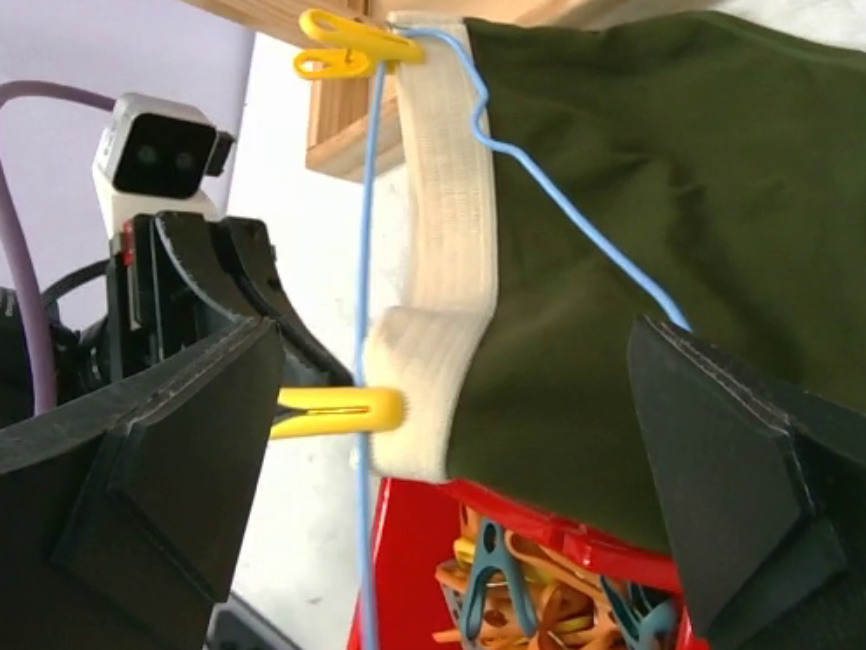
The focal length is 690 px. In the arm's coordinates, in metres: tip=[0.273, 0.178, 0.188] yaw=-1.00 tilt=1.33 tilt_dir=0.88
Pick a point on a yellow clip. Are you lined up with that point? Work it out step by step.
Yellow clip: pixel (306, 409)
Going straight down, the gripper lands at: (821, 378)
Offset right in the image ≈ -0.090 m
Offset up in the image ≈ -0.014 m
Image right, in the arm's axes = (cos(yaw), sin(yaw)) = (cos(-1.00), sin(-1.00)) = (0.540, -0.841)
Image up, in the arm's axes = (-sin(yaw), cos(yaw)) = (0.841, 0.540)
Move = offset right × image right + offset up × image up = -0.090 × (0.540, -0.841) + (-0.014) × (0.841, 0.540) = (-0.060, 0.068) m
Target = tip + move = (0.273, 0.178) + (-0.060, 0.068) = (0.213, 0.246) m
Distance to move = √((-0.060)² + 0.068²) = 0.091 m
Lined up (within 0.02 m)? 0.091 ≥ 0.02, so no
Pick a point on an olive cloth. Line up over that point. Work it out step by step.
Olive cloth: pixel (760, 165)
Going straight down, the gripper lands at: (821, 378)
Offset right in the image ≈ -0.012 m
Offset up in the image ≈ 0.091 m
Image right, in the arm's axes = (cos(yaw), sin(yaw)) = (cos(-1.00), sin(-1.00)) = (0.540, -0.841)
Image up, in the arm's axes = (-sin(yaw), cos(yaw)) = (0.841, 0.540)
Move = offset right × image right + offset up × image up = -0.012 × (0.540, -0.841) + 0.091 × (0.841, 0.540) = (0.070, 0.059) m
Target = tip + move = (0.273, 0.178) + (0.070, 0.059) = (0.343, 0.237) m
Distance to move = √(0.070² + 0.059²) = 0.092 m
Already lined up (within 0.02 m)? 0.092 ≥ 0.02, so no
